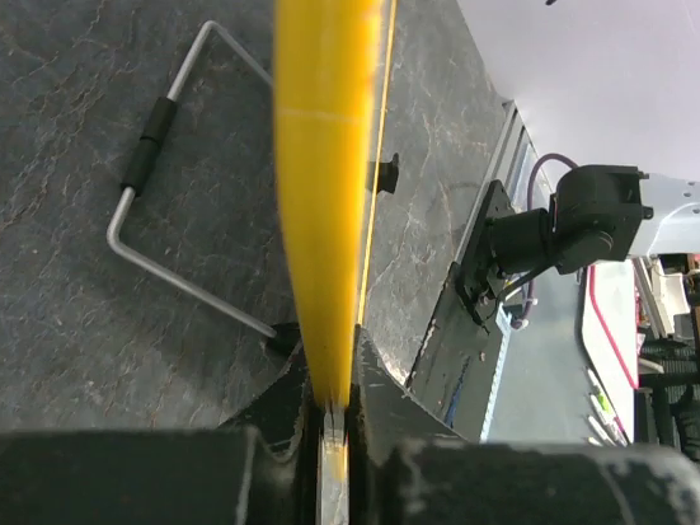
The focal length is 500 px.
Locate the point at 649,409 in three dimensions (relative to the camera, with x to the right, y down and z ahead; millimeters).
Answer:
(2030, 1000, 3351)

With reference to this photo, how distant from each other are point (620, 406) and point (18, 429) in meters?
0.939

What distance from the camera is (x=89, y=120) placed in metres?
0.220

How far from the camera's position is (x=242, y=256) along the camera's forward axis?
0.275 m

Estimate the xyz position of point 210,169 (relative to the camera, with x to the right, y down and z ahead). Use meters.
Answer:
(-0.076, -0.050, 0.269)

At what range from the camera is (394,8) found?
0.485 metres

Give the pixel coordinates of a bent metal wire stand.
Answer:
[122, 215]

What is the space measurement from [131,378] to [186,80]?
158 millimetres

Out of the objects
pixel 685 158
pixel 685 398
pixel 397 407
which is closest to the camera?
pixel 397 407

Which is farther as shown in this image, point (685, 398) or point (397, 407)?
point (685, 398)

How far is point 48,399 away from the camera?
7.28 inches

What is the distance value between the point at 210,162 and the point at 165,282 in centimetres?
7.4

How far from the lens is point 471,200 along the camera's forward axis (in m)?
0.549

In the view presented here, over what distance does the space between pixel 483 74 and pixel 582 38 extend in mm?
131

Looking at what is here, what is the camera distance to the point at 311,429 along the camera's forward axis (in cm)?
7.7

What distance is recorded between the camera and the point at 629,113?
711 mm

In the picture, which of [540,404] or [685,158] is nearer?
[540,404]

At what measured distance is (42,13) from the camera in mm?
214
